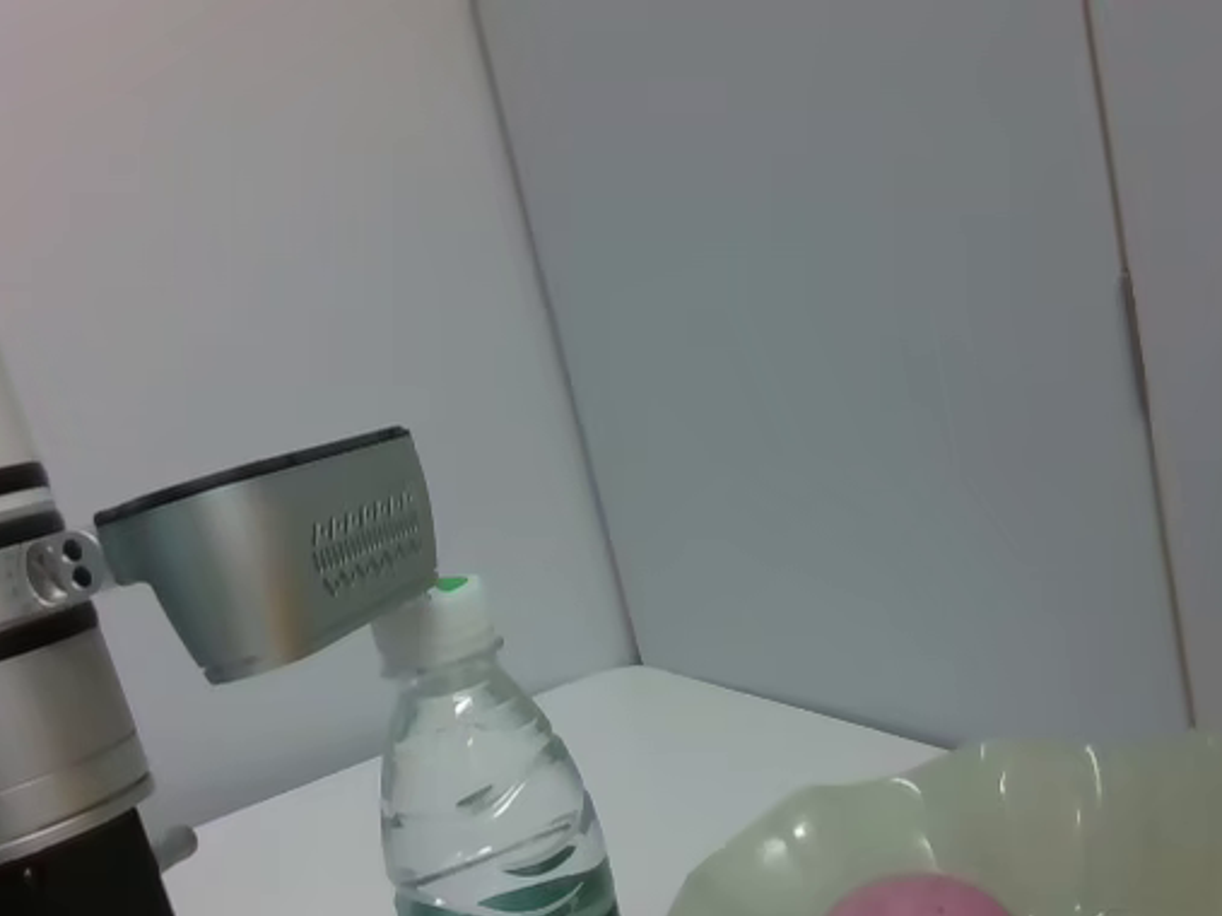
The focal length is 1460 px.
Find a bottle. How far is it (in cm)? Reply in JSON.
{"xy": [490, 832], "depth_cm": 38.3}
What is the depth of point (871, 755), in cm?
67.9
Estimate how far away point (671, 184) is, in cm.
72.0
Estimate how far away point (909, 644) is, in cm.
66.7
